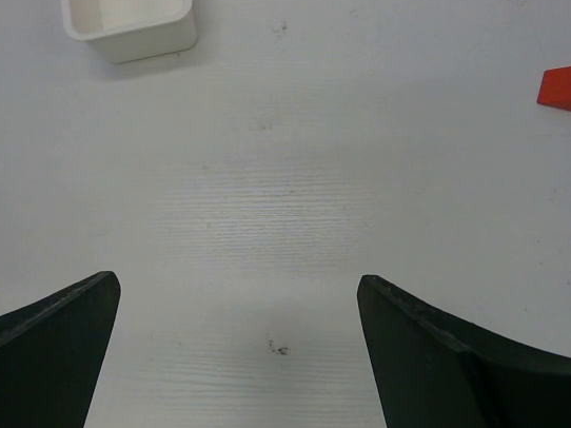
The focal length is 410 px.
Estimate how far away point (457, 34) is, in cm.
34.1
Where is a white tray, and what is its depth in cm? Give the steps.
Location: (155, 27)
Edge pixels: (63, 19), (193, 19)
Apparent size = 193 - 63 = 130 px
Physical size ~ 9.6 cm
Depth = focal length * physical size / apparent size = 410 * 9.6 / 130 = 30.3 cm
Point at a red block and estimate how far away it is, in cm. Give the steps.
Location: (567, 85)
Edge pixels: (561, 108), (570, 66)
Apparent size = sqrt((570 - 561)**2 + (108 - 66)**2) = 43 px
Physical size ~ 3.3 cm
Depth = focal length * physical size / apparent size = 410 * 3.3 / 43 = 31.5 cm
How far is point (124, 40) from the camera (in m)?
0.318
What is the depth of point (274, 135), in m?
0.346
